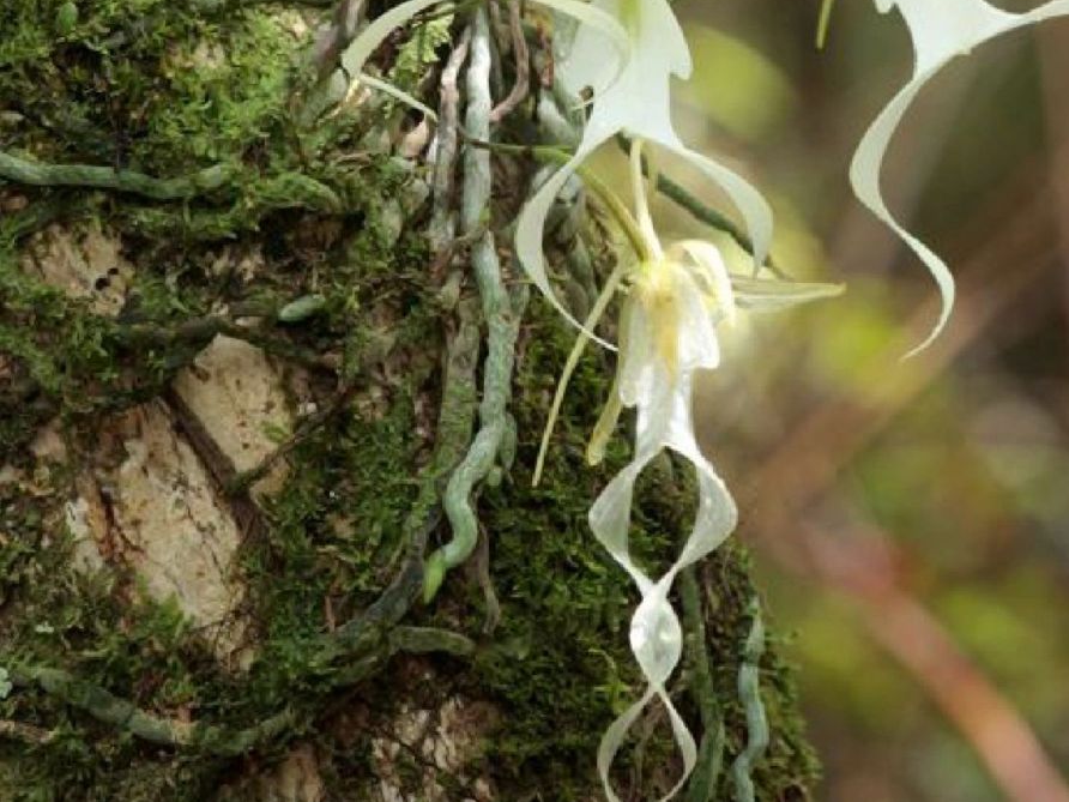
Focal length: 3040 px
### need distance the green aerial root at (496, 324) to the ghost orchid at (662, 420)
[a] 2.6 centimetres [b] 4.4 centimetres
[b]

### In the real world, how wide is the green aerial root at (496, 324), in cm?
0.6 centimetres

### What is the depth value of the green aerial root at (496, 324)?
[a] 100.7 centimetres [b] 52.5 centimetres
[b]

